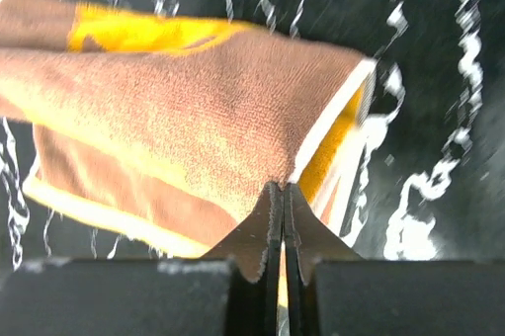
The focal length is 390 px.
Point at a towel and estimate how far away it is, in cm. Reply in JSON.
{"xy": [166, 119], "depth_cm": 16.6}
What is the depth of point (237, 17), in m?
0.236
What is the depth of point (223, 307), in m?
0.033
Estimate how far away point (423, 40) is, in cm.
20.2
